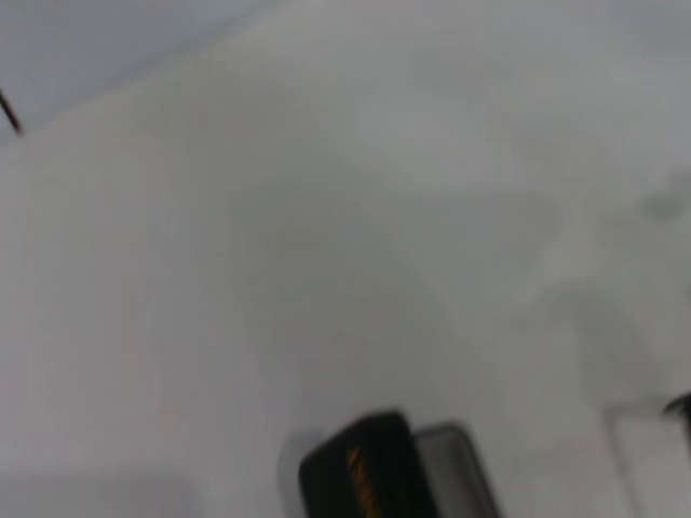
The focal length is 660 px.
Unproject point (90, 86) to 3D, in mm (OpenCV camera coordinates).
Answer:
(-192, -136, 514)

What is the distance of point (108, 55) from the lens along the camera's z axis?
1.688 feet

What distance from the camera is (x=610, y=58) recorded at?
20.79 inches

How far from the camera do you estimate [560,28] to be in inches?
21.28

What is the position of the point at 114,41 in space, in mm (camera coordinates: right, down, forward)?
(-172, -170, 512)

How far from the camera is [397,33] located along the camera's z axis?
53.4 cm

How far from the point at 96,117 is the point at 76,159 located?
0.126 feet

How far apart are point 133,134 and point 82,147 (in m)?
0.038

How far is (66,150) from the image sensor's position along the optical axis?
1.606ft

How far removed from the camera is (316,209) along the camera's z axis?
46.9cm

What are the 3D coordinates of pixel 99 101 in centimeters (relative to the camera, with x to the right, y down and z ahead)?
(-18.2, -12.3, 50.7)

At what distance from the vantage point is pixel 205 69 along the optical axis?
0.518 metres

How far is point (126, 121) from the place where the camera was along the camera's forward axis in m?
0.499

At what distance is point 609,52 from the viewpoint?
0.532 metres

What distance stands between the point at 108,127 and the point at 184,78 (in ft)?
0.229
